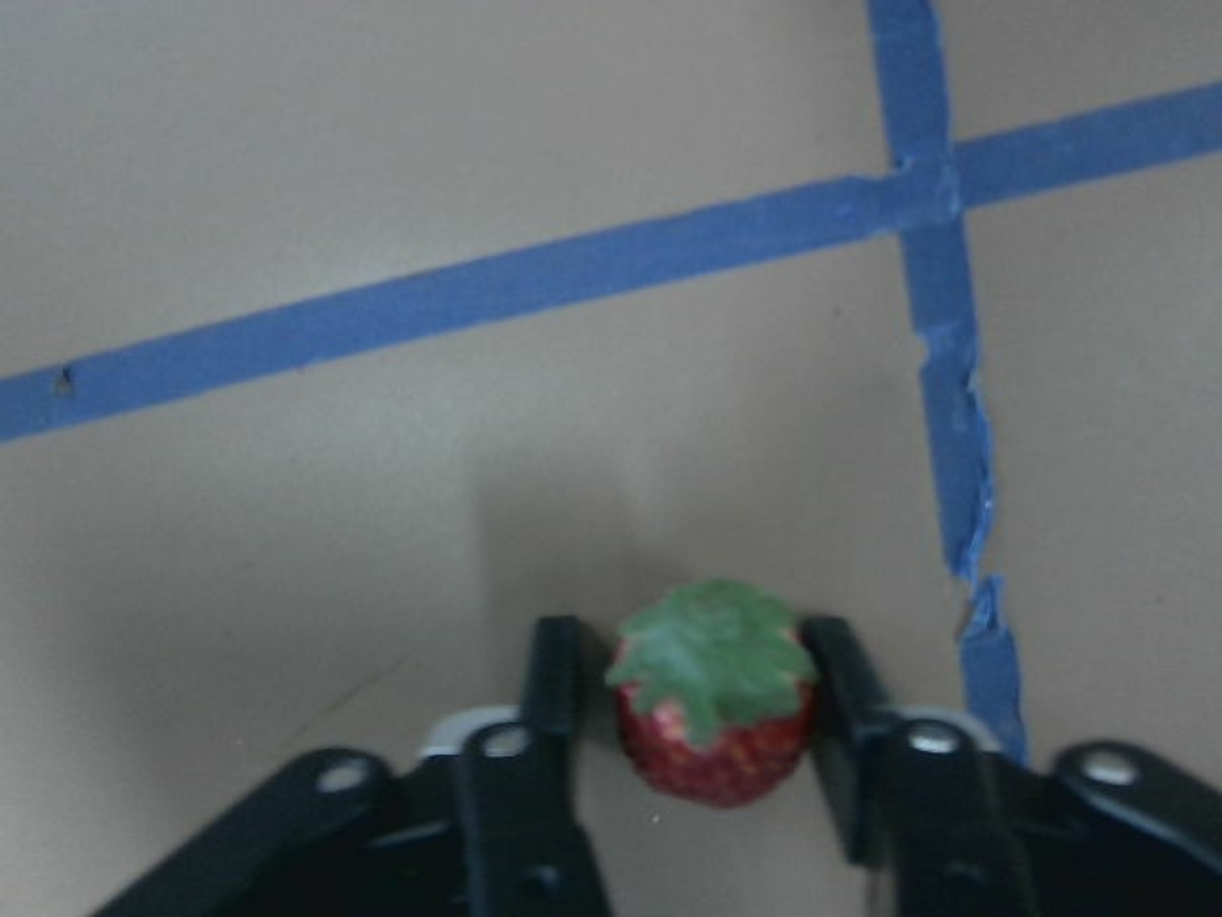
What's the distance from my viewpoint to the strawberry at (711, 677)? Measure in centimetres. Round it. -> 13 centimetres
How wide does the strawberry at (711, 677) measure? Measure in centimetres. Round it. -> 3 centimetres
